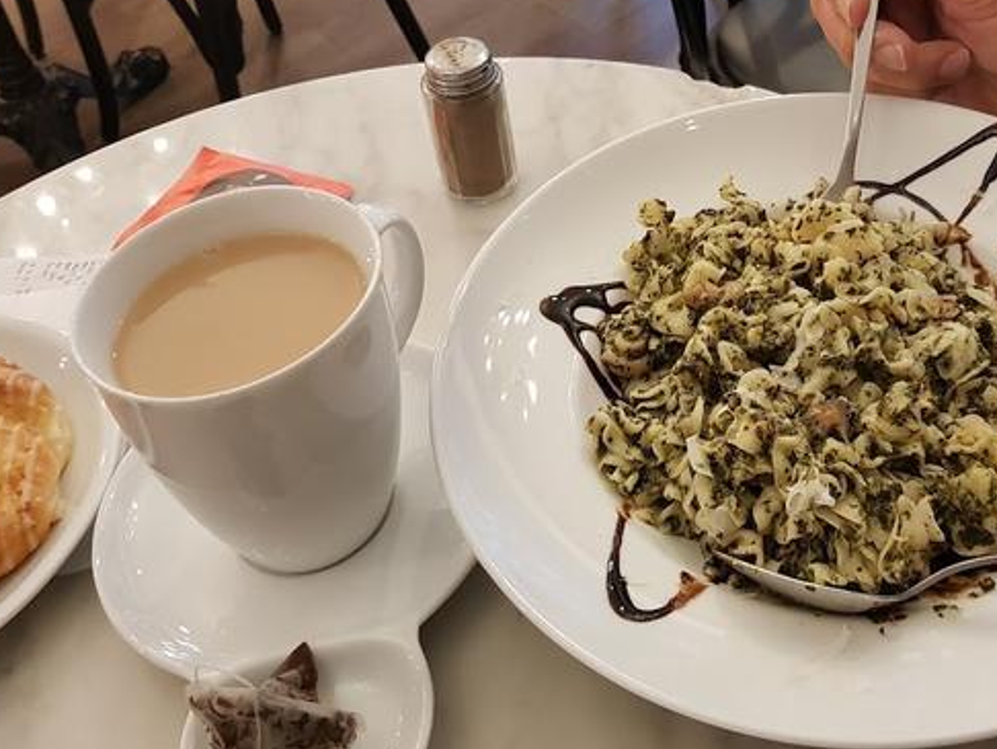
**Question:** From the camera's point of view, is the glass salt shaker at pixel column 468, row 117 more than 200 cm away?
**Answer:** no

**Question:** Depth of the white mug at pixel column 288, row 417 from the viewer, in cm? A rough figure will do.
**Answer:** 52 cm

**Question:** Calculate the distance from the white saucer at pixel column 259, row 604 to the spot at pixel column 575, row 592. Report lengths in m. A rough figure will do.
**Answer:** 0.12 m

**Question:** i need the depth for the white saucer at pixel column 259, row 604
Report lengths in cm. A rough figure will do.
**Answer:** 57 cm

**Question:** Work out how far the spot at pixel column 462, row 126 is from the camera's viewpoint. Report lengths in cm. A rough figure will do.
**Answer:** 73 cm

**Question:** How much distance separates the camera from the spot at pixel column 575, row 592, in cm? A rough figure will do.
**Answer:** 53 cm

